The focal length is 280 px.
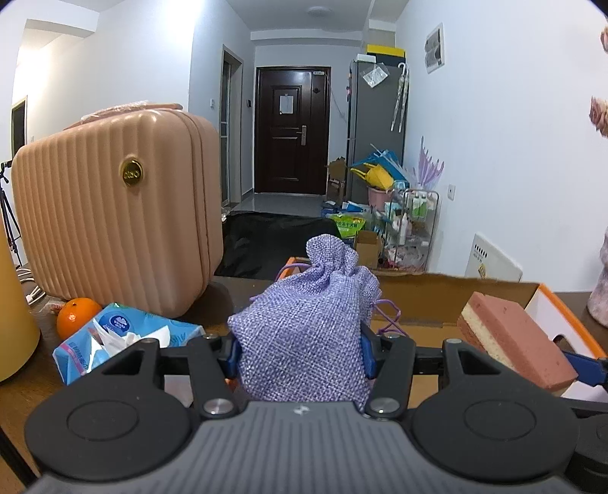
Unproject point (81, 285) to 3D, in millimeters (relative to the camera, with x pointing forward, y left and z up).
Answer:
(275, 276, -39)

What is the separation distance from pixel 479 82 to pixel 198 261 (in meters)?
1.508

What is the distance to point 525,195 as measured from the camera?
80.3 centimetres

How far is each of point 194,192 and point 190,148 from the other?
1.81 inches

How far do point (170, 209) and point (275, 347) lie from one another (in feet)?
0.616

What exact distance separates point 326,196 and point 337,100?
1518 mm

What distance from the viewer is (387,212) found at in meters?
2.116

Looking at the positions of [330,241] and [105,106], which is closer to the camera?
[330,241]

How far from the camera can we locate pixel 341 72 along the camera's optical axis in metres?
3.658

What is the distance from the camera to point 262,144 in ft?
13.893

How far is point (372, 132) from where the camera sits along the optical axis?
248.9 cm

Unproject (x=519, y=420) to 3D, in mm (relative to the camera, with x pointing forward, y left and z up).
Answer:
(43, -51, -39)

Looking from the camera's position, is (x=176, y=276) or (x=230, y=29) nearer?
(x=176, y=276)

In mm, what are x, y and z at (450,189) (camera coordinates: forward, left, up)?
(1512, -886, 388)

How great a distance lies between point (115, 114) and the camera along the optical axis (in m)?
0.254

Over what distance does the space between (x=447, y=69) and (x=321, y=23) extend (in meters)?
2.665

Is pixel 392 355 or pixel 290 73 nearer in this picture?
pixel 392 355

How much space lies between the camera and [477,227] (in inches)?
47.17

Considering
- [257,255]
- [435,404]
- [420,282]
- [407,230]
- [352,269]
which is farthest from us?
[407,230]

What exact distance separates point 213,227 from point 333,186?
3.860 metres

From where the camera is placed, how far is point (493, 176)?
3.390 feet

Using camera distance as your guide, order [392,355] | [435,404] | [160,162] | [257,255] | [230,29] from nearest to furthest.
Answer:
[435,404] < [392,355] < [160,162] < [257,255] < [230,29]

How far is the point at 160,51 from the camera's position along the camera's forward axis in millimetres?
1840
